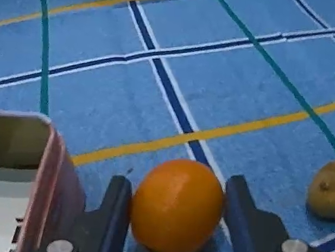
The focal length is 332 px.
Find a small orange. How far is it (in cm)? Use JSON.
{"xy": [177, 211], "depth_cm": 11.0}
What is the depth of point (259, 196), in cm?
15.3
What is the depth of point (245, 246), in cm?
8.3
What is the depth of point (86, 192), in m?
0.154
